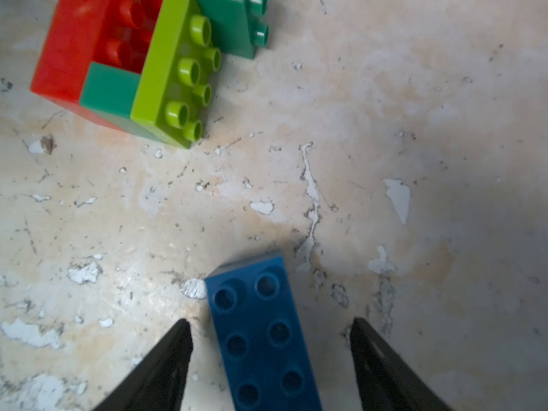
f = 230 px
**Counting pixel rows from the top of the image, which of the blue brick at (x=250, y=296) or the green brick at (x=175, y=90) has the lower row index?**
The green brick

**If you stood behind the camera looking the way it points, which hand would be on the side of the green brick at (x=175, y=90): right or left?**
Left

